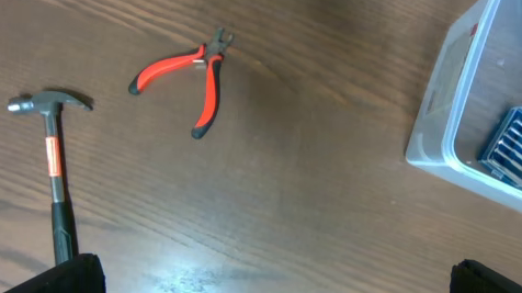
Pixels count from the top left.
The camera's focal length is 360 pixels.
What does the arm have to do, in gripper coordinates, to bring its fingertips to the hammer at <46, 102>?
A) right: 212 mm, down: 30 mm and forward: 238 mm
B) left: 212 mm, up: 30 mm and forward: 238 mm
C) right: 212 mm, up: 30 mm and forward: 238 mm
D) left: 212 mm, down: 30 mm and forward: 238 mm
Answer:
D
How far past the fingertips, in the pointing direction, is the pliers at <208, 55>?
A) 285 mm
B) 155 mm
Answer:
A
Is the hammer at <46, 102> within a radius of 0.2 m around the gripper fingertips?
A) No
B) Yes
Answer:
A
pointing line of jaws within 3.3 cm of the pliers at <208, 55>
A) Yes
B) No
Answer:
B
